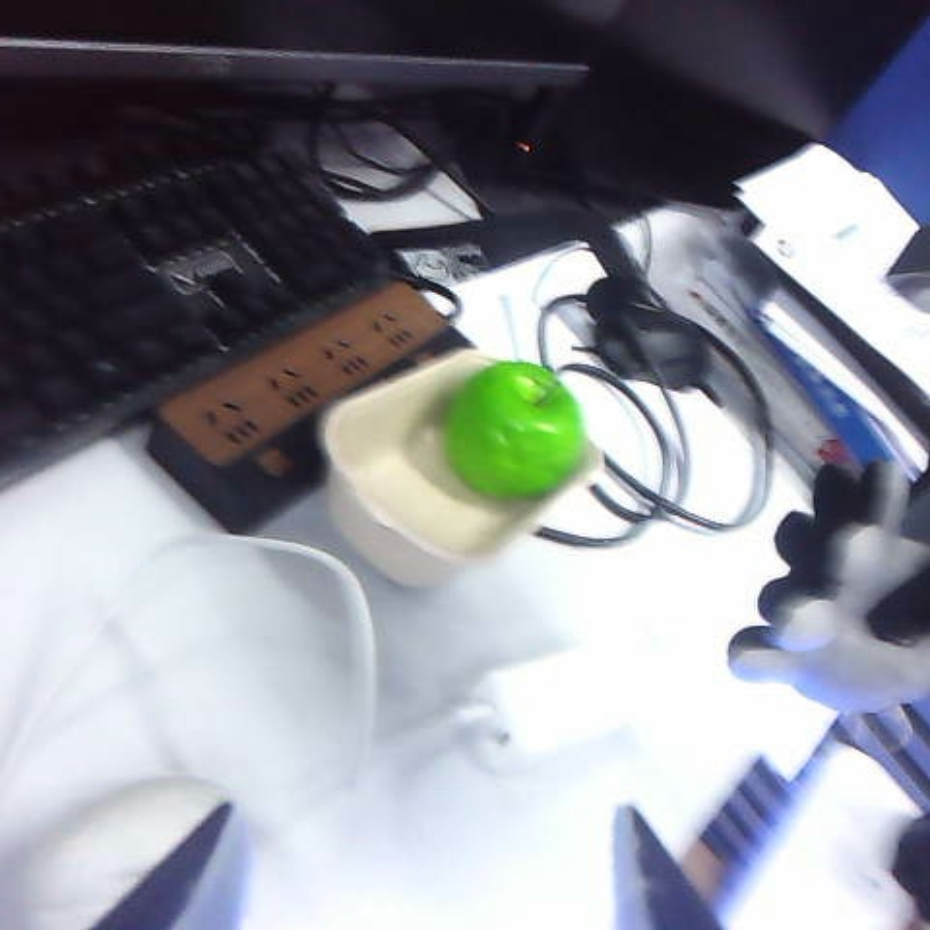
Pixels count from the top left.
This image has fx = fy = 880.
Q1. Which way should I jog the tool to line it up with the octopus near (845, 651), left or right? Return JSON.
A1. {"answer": "right"}

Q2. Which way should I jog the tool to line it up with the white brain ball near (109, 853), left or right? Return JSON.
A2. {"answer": "left"}

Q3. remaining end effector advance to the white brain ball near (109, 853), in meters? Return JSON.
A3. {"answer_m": 0.127}

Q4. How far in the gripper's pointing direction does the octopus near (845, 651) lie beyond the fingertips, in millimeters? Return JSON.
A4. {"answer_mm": 158}

